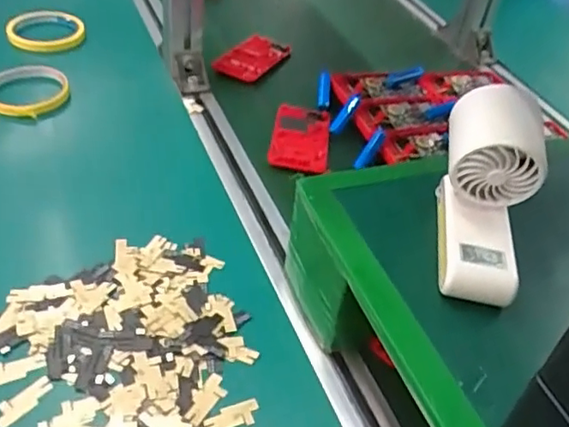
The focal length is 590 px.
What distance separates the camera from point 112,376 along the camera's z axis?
426 millimetres

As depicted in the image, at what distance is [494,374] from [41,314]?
328 mm

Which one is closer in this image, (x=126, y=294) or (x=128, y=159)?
(x=126, y=294)

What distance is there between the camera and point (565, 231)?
1.455 feet

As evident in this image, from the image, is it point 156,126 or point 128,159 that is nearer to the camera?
point 156,126

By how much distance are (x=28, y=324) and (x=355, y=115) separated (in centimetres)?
39.8

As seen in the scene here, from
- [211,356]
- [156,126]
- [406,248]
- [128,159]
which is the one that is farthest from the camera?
[128,159]

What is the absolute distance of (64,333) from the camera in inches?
17.36

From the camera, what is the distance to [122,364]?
17.02 inches

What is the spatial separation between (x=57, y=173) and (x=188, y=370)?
2.764 ft

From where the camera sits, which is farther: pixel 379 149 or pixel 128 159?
pixel 128 159

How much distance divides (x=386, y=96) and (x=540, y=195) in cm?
29.5

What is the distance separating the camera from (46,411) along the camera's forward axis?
405mm

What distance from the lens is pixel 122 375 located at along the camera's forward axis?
0.43 m

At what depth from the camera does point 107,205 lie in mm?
1168

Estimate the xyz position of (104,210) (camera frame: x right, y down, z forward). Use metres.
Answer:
(-0.355, -0.006, 1.182)

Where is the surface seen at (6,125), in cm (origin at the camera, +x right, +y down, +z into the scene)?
(-53.6, -17.0, 116.6)

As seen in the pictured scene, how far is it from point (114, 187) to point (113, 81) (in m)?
0.28

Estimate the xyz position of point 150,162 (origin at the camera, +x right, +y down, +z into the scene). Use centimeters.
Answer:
(-23.4, -8.9, 104.4)

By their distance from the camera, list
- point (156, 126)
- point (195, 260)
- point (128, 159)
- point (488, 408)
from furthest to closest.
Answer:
point (128, 159)
point (156, 126)
point (195, 260)
point (488, 408)

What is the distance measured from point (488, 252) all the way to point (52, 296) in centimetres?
33.0

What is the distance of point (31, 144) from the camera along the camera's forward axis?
1158 millimetres

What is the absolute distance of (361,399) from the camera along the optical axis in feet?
1.44
